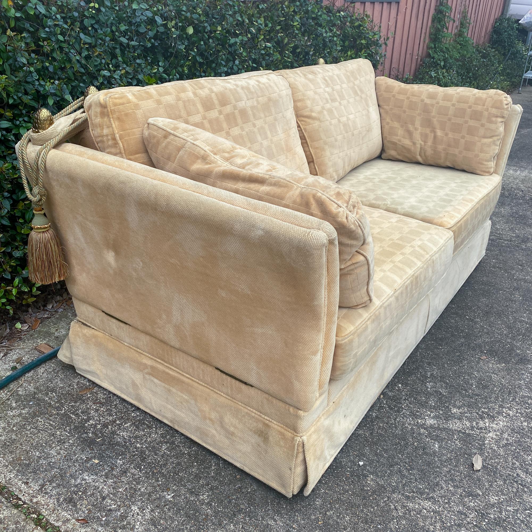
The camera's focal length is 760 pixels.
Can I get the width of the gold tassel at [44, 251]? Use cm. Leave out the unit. 10.5
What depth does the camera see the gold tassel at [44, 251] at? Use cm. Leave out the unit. 228.0
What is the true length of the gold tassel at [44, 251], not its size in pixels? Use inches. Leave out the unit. 9.2
